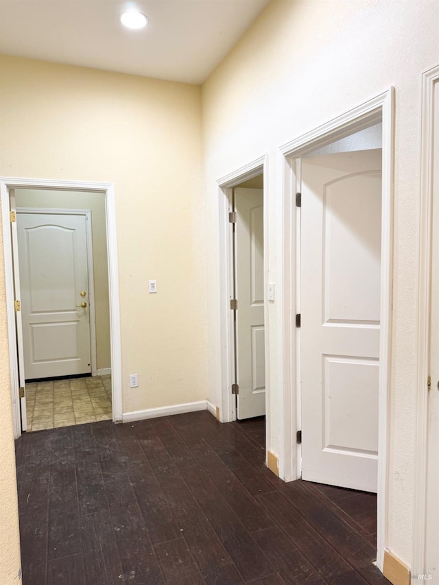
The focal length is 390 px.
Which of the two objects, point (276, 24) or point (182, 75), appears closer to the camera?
point (276, 24)

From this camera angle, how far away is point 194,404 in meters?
3.74

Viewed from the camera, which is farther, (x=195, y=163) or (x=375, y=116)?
(x=195, y=163)

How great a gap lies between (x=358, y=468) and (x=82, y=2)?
3312 millimetres

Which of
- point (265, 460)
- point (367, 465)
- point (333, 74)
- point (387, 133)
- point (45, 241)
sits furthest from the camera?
point (45, 241)

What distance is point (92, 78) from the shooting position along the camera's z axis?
10.6 ft

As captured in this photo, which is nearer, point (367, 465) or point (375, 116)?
point (375, 116)

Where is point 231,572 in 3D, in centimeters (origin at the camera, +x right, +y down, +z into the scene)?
(5, 127, 176)

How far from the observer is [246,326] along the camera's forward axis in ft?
11.4

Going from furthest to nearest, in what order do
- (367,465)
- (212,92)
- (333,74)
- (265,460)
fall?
(212,92), (265,460), (367,465), (333,74)

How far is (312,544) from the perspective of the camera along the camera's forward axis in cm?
192

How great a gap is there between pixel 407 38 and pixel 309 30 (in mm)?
729

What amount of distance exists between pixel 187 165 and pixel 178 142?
0.70 ft

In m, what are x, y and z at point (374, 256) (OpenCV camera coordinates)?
(0.88, -0.21, 2.21)

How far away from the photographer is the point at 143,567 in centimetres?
181

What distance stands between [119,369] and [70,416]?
790mm

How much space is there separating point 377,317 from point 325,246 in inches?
20.0

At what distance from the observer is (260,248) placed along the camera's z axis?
3.47 metres

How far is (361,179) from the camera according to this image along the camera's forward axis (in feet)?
7.27

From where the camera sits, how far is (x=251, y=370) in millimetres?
3514

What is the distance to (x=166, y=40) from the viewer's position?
2.82 m

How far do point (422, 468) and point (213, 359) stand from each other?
2257 millimetres

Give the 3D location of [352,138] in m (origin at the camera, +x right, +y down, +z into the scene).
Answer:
(0.85, -0.99, 2.48)
